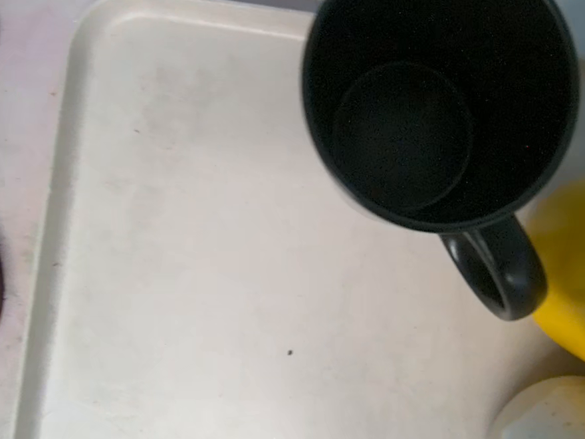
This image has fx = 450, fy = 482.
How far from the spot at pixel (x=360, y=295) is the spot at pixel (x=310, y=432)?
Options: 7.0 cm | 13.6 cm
7.0 cm
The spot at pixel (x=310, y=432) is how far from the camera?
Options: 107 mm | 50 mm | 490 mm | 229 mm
229 mm
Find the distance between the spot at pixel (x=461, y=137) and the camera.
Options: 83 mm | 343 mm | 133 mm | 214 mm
214 mm
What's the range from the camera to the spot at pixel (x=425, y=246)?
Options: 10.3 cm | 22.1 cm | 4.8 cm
22.1 cm
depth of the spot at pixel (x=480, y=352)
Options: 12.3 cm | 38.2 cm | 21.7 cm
21.7 cm
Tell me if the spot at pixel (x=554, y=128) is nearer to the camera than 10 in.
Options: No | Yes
Yes
